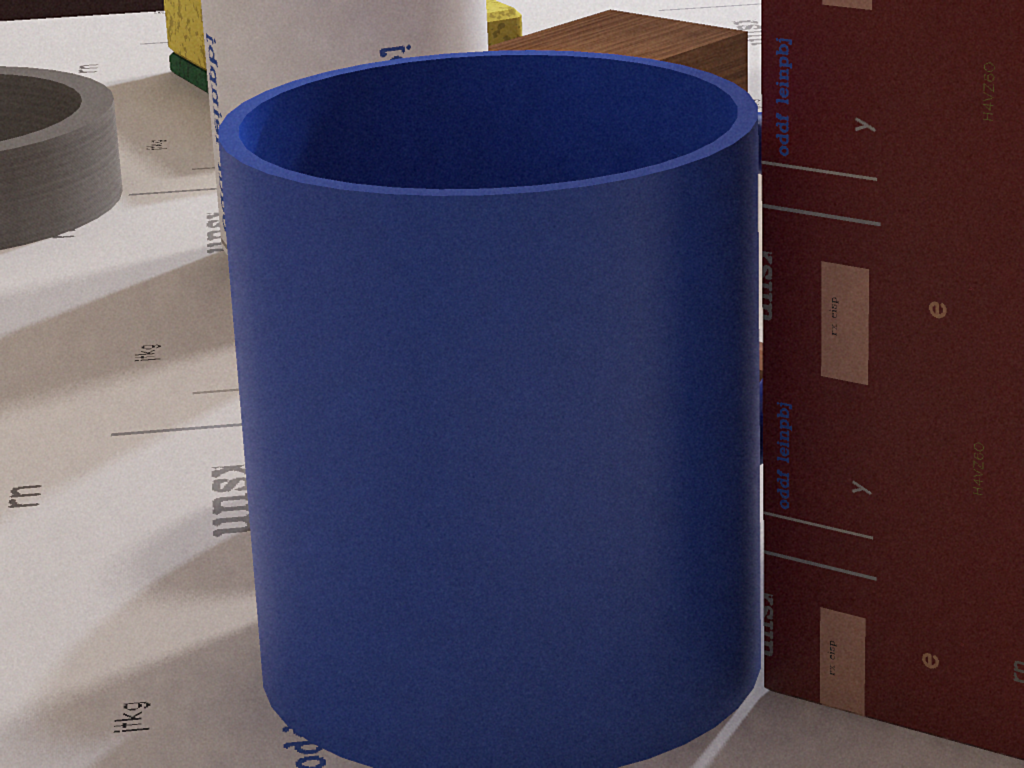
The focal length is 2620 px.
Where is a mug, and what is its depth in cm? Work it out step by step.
Position in the image: (500, 404)
Edges: (241, 410), (762, 408)
Size in pixels = sqrt((762 - 241)^2 + (410 - 408)^2) = 521 px
Actual size: about 7.7 cm
Distance = focal length * actual size / size in pixels = 2620 * 7.7 / 521 = 38.7 cm
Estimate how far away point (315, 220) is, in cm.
35.7
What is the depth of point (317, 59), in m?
0.560
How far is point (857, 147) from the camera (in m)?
0.362
